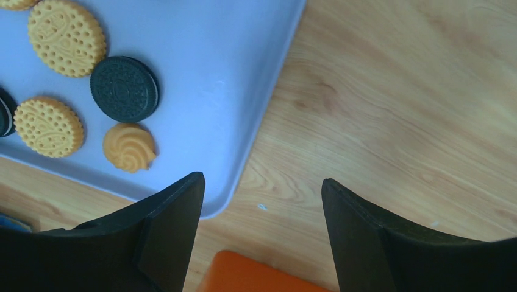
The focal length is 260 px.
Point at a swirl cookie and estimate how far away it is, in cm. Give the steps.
Pixel: (128, 144)
Edges: (106, 133), (150, 162)
Span in pixels = √((150 − 106)² + (162 − 133)²) = 53 px
True span ≈ 3.9 cm
Depth = focal length × true span / span in pixels = 260 × 3.9 / 53 = 19.1 cm
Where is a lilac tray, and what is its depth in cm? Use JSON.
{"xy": [210, 44], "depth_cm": 17.4}
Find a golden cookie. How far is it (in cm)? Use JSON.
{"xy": [47, 123], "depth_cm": 19.6}
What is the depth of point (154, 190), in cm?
22.8
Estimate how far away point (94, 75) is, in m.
0.18
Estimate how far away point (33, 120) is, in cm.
19.7
